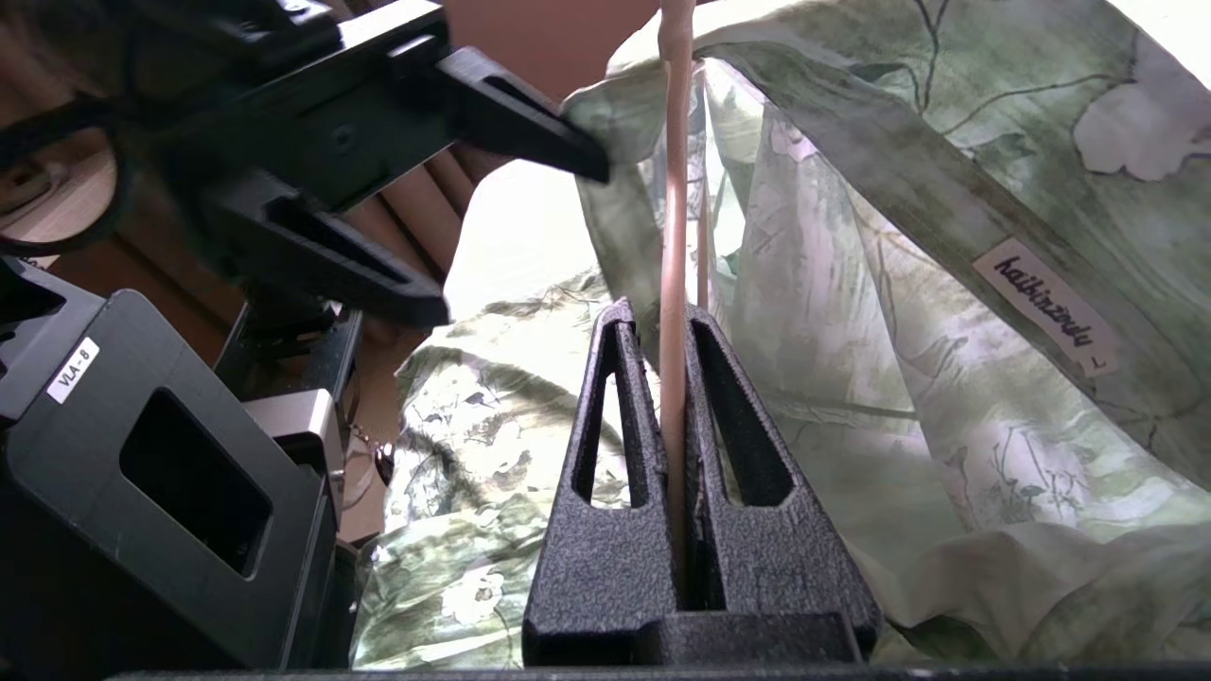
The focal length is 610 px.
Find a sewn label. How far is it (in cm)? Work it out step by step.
Location: (86, 353)
Edges: (52, 398), (93, 342)
Span in pixels = √((93 − 52)² + (398 − 342)²) = 69 px
Physical span ≈ 3.7 cm
Depth = focal length × physical span / span in pixels = 610 × 3.7 / 69 = 32.7 cm
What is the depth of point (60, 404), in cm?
29.9
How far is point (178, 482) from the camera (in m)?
0.417
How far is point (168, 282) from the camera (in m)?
1.701
